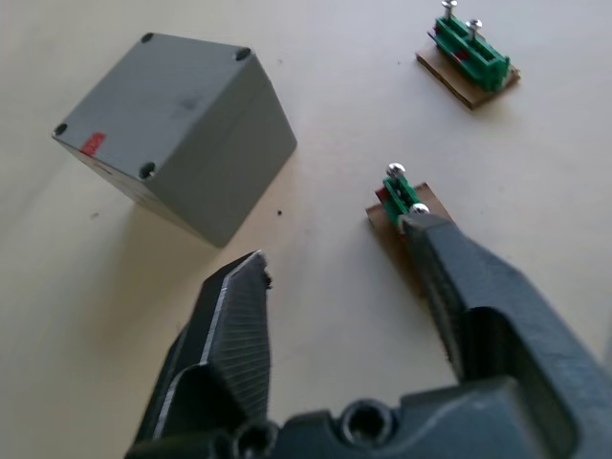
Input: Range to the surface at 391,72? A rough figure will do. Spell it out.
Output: twenty centimetres
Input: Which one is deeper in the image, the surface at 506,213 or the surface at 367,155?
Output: the surface at 367,155
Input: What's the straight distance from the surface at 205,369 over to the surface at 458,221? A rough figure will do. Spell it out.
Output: twelve centimetres
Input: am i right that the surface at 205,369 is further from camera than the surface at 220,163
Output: no
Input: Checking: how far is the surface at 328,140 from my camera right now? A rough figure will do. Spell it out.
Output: twenty centimetres
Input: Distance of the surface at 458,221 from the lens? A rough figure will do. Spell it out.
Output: fifteen centimetres
